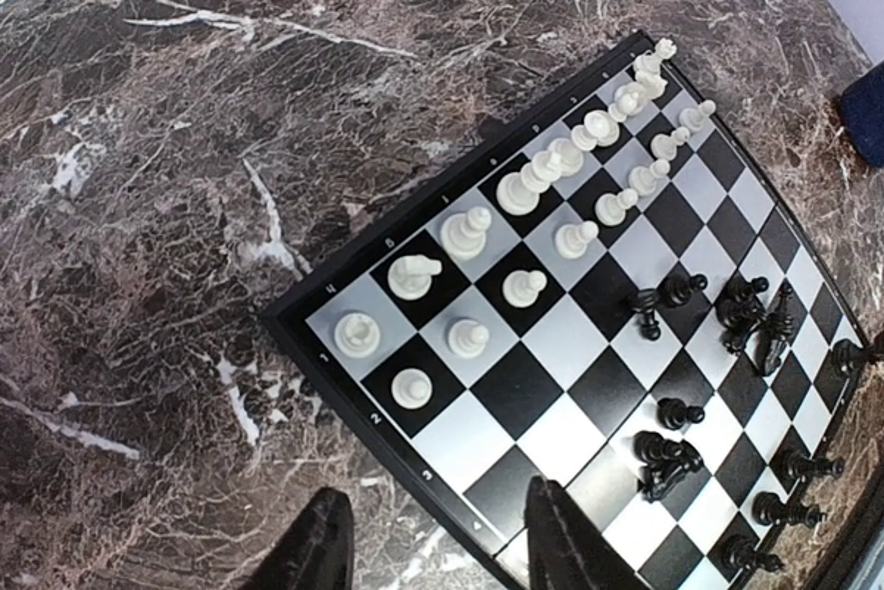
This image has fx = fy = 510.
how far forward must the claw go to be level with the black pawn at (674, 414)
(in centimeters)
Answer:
9.5
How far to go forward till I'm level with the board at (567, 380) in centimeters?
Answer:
10.6
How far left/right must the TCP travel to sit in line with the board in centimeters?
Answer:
right 5.8
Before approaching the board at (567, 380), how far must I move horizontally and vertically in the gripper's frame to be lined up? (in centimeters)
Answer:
right 5.8 and down 5.6
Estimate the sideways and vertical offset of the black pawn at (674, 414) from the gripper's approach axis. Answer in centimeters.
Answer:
right 11.2 and down 7.3
